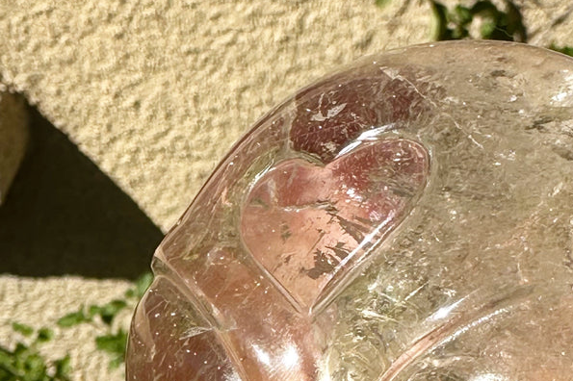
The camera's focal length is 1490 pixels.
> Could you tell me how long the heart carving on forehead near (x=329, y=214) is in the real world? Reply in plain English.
About 2.3 cm.
